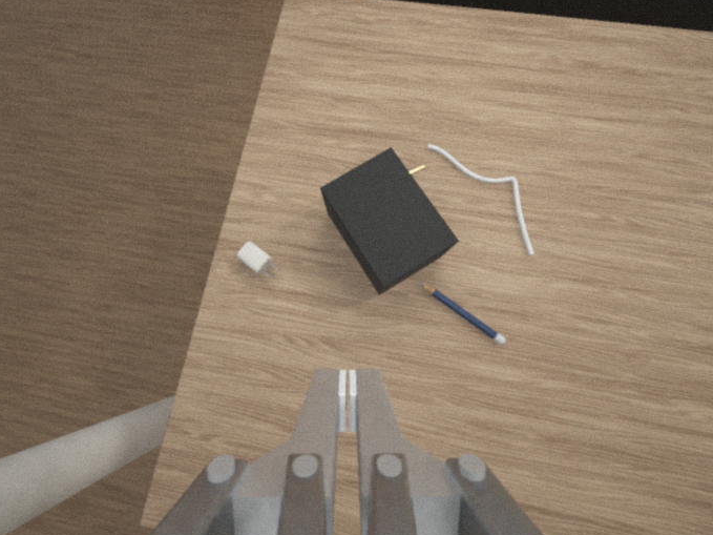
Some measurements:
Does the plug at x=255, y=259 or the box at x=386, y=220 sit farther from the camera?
the plug
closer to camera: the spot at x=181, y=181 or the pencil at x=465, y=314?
the pencil at x=465, y=314
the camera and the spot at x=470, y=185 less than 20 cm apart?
no
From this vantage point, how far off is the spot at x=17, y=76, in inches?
around 55.4 in
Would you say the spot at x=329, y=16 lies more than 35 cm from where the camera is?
yes
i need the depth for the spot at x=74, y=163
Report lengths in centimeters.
around 130.0 cm
